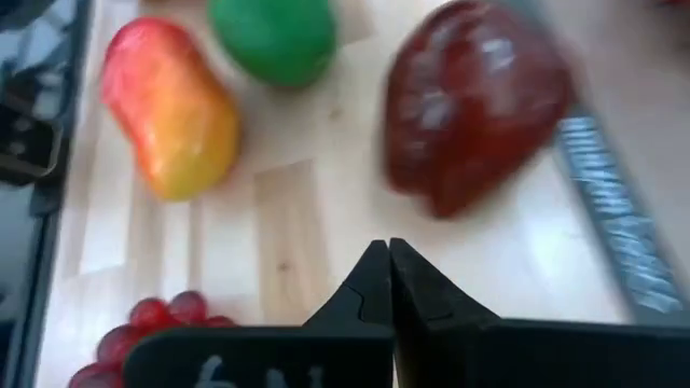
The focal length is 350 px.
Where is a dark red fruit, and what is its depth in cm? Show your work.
Pixel: (188, 307)
Opposite edges: (168, 307), (206, 307)
Apparent size = 206 − 168 = 38 px
Physical size ≈ 1.7 cm
Depth = focal length × physical size ÷ apparent size = 350 × 1.7 ÷ 38 = 15.7 cm
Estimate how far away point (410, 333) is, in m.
0.074
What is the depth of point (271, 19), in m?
0.173
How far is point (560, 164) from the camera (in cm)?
16.8
